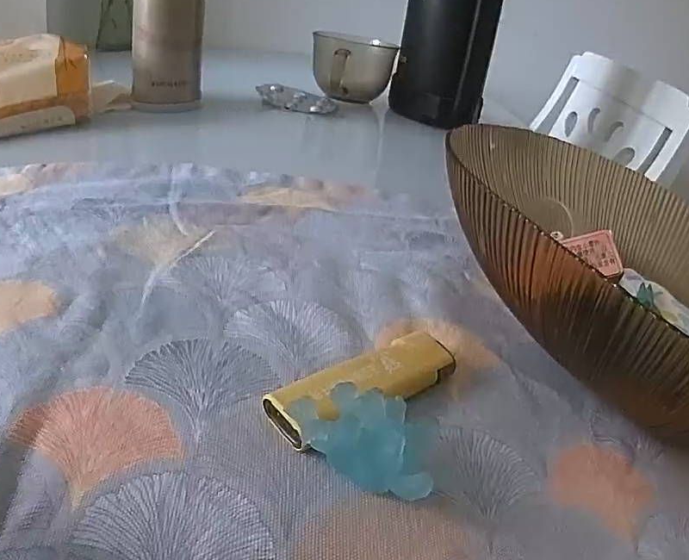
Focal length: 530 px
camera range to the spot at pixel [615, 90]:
75 cm
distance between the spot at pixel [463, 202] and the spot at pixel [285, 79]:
54 cm
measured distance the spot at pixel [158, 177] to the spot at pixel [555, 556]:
30 cm
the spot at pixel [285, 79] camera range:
70 cm
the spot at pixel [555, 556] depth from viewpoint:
15 cm
